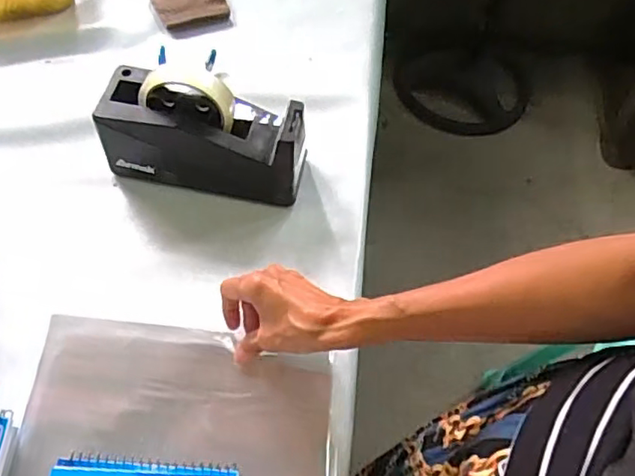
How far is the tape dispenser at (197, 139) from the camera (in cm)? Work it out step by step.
Opposite edges: (93, 112), (305, 153)
True size ≈ 21.9 cm
Size in the image = √((305 - 93)² + (153 - 112)²) = 216 px
Focal length ≈ 580 px
Depth = focal length · true size / size in the image = 580 · 21.9 / 216 = 58.8 cm
